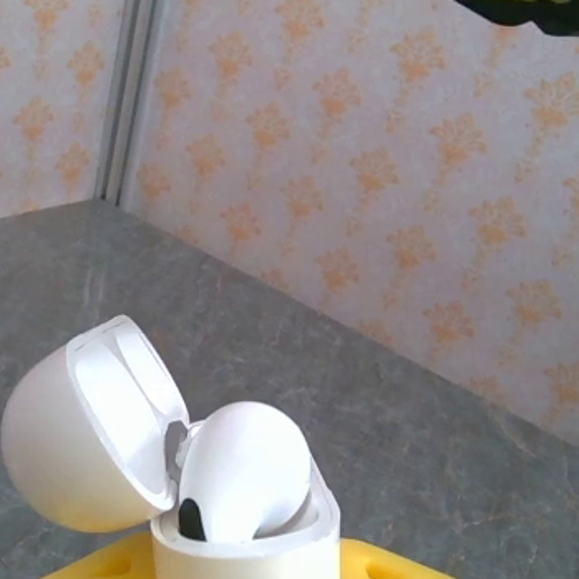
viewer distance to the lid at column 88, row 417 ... 2.5 inches.
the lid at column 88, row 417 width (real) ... 0.8 inches.
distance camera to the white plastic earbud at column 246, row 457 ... 2.8 inches.
